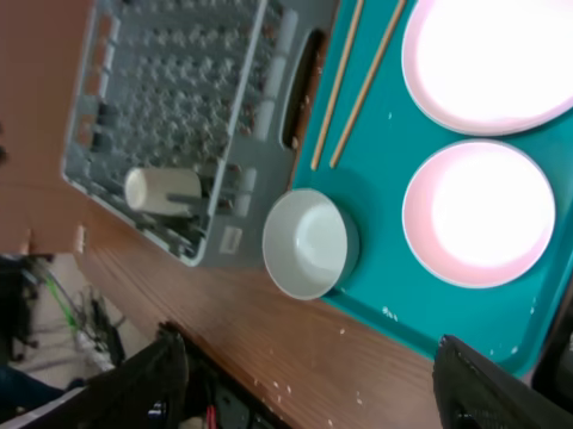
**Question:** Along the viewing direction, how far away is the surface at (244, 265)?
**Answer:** 50.6 cm

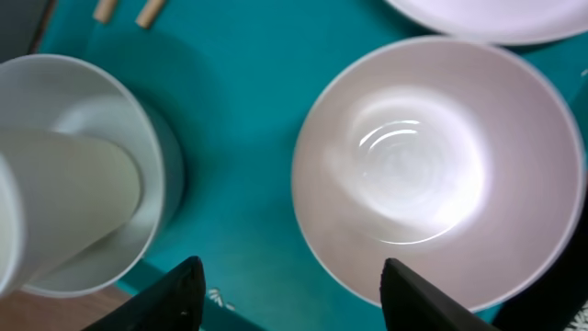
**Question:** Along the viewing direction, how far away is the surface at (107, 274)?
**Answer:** 15.0 cm

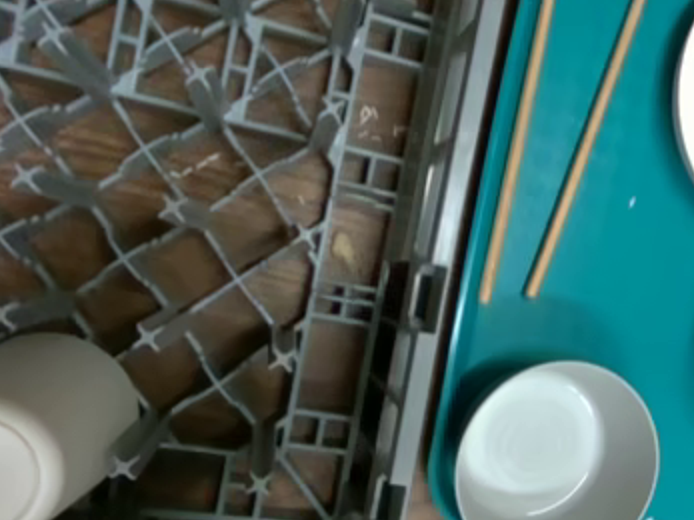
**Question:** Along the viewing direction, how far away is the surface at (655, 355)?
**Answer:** 38.7 cm

